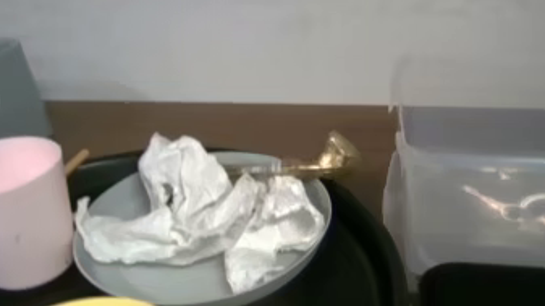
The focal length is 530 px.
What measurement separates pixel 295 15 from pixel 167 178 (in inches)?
10.32

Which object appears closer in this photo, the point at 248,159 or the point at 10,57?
the point at 248,159

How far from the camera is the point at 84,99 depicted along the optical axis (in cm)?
68.4

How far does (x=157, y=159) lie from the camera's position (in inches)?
16.77

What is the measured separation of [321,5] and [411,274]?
0.337 metres

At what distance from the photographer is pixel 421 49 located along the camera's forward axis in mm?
575

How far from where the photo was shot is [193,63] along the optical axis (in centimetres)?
63.5

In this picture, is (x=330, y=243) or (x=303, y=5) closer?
(x=330, y=243)

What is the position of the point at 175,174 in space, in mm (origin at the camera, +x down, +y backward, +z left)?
(16, -418, 73)

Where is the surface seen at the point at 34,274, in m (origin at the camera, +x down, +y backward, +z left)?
(0.080, -0.364, 0.155)

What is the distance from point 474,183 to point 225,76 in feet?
1.319

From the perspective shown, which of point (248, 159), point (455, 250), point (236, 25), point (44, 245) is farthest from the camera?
point (236, 25)

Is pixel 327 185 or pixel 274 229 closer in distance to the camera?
pixel 274 229

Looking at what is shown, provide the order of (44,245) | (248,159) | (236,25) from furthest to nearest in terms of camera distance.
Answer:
(236,25), (248,159), (44,245)

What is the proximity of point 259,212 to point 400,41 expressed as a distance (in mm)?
290

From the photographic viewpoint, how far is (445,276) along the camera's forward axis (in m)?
0.295

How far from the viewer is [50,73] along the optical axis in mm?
676

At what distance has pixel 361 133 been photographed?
0.550 metres

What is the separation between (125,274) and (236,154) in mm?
146

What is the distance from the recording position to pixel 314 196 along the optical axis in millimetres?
415

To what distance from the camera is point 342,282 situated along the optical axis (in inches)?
13.70

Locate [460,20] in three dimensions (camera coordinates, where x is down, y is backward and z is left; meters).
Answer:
(-0.144, -0.552, -0.204)

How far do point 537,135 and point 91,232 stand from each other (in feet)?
1.222
